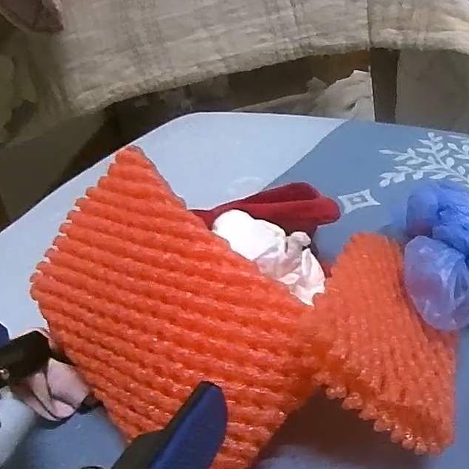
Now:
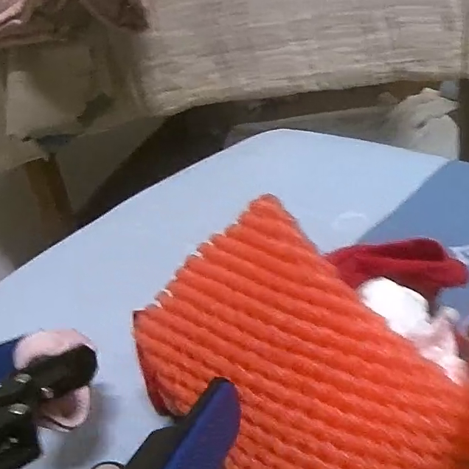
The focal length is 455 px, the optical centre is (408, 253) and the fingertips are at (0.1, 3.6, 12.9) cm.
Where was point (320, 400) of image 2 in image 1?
[168, 322]
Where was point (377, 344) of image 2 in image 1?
[217, 263]
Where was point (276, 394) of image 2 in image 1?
[132, 320]
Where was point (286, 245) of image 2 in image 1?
[141, 185]
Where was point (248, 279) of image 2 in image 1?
[110, 220]
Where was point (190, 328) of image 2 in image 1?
[68, 274]
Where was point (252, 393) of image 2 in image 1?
[114, 323]
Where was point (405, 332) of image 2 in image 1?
[252, 256]
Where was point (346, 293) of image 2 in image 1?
[190, 220]
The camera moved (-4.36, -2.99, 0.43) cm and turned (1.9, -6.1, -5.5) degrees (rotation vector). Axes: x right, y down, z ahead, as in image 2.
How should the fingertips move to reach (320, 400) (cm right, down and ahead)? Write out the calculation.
Match in image 1: (168, 322)
Lens distortion: too large to triangulate
Estimated depth ≈ 15.5 cm
Right of the camera ≈ -3.2 cm
Down from the camera ≈ 5.3 cm
From the fingertips = (right, down, depth) − fingertips = (-3.2, 5.3, 15.5) − (0.1, 3.6, 12.9) = (-3.3, 1.7, 2.6) cm
If I closed now, would that point be between the fingertips? no
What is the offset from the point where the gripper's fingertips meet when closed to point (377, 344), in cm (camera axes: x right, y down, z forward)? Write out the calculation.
Match in image 1: (217, 263)
Lens distortion: too large to triangulate
Estimated depth ≈ 15.9 cm
Right of the camera = (x − centre x) × depth ÷ focal length = (377 − 408) × 15.9 ÷ 455 = -1.1 cm
Down from the camera = (y − centre y) × depth ÷ focal length = (344 − 253) × 15.9 ÷ 455 = 3.2 cm
From the fingertips = (right, down, depth) − fingertips = (-1.1, 3.2, 15.9) − (0.1, 3.6, 12.9) = (-1.2, -0.4, 3.0) cm
If I closed now, would that point be between the fingertips? no
